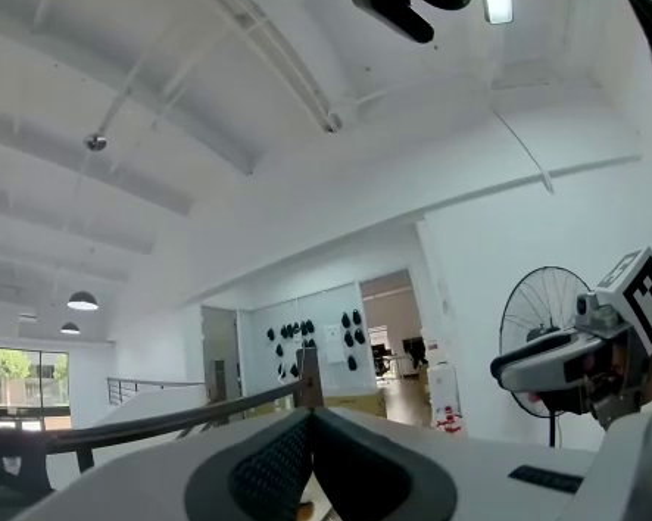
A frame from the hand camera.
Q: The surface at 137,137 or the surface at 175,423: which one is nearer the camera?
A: The surface at 175,423
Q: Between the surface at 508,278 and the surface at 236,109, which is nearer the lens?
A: The surface at 508,278
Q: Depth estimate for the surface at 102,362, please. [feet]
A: Approx. 12.0ft
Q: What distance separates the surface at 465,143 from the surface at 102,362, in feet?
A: Approx. 25.9ft
